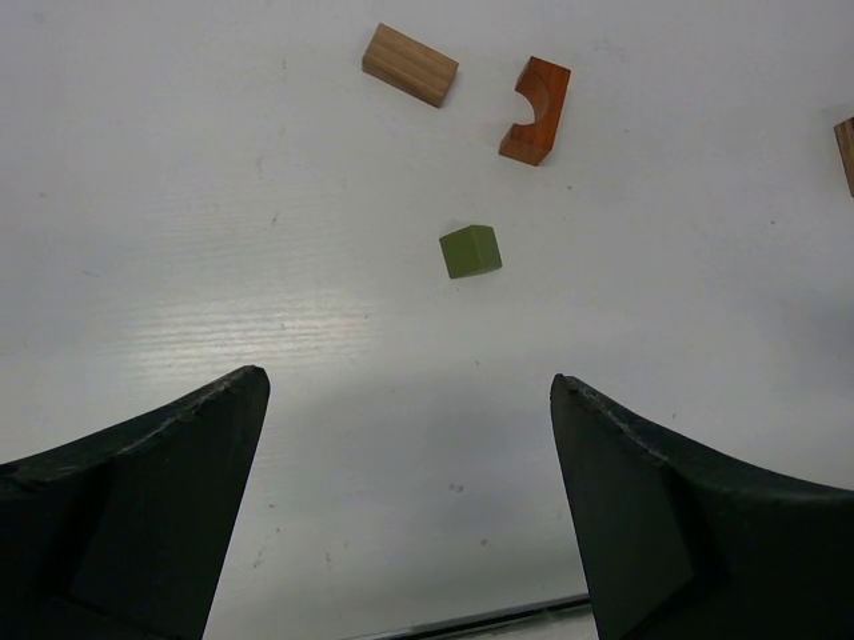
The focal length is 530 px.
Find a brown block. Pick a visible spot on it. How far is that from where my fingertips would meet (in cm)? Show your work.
Where the fingertips would meet: pixel (405, 383), depth ≈ 14.9 cm
Brown block: pixel (395, 59), depth ≈ 34.6 cm
Forward = object depth - fingertip depth = 34.6 - 14.9 = 19.7 cm
Right of the fingertips ≈ -1.5 cm
Down from the fingertips ≈ -19.3 cm
Distance = √(forward² + right² + down²) = √(19.7² + (-1.5)² + (-19.3)²) = 27.6 cm
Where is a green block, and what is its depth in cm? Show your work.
Pixel: (470, 250)
Opposite edges: (445, 257), (497, 244)
Size in pixels = √((497 - 445)² + (257 - 244)²) = 54 px
True size ≈ 3.7 cm
Depth = focal length × true size / size in pixels = 530 × 3.7 / 54 = 36.3 cm
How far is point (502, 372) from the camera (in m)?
0.355
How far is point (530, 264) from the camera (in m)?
0.365
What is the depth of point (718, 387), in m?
0.378
